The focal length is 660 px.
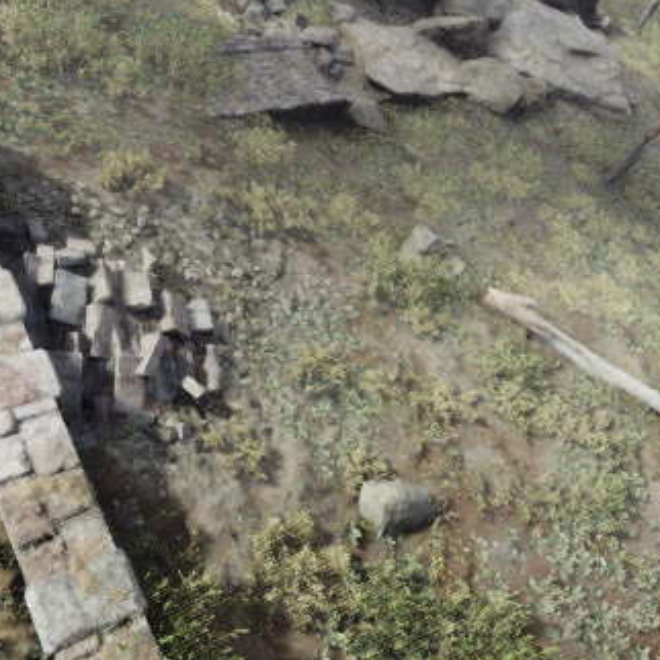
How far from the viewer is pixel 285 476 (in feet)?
28.5

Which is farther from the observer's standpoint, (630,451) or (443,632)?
(630,451)

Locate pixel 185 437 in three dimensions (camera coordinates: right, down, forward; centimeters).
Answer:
(-176, 137, 836)

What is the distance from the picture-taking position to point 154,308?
29.8ft

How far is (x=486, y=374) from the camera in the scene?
1093 centimetres

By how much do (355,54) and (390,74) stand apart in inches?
43.5

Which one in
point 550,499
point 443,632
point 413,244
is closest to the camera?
point 443,632

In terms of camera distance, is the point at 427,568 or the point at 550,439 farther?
the point at 550,439

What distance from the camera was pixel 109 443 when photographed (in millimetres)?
7818

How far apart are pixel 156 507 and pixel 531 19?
1826 cm

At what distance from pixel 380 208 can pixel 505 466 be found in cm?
597

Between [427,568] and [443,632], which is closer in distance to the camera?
[443,632]

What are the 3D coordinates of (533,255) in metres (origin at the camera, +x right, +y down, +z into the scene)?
(4.32, -1.54, 13.45)

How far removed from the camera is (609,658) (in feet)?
26.5

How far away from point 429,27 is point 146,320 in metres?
13.0

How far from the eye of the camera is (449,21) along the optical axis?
17.9m

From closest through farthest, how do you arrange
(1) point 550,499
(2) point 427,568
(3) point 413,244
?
(2) point 427,568, (1) point 550,499, (3) point 413,244

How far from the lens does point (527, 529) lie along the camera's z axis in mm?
9156

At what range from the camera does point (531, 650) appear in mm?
7492

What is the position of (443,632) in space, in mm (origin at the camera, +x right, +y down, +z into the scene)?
(1400, 3680, 7699)

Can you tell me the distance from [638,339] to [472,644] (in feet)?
25.1

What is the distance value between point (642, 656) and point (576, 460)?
3.04 meters

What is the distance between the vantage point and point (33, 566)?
6183 mm
